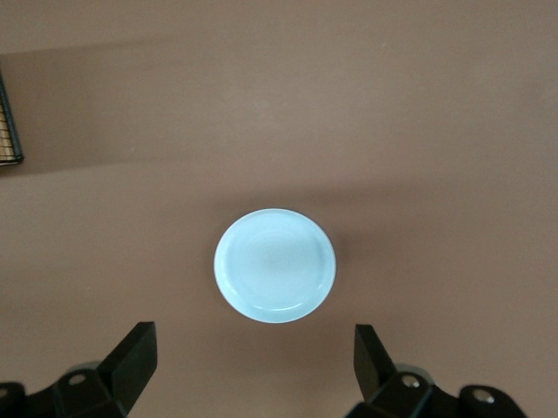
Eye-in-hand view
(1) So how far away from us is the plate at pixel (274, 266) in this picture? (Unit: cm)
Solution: I'd say 53.2 cm.
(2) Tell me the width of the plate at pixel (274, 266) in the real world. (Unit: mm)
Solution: I'd say 189 mm.
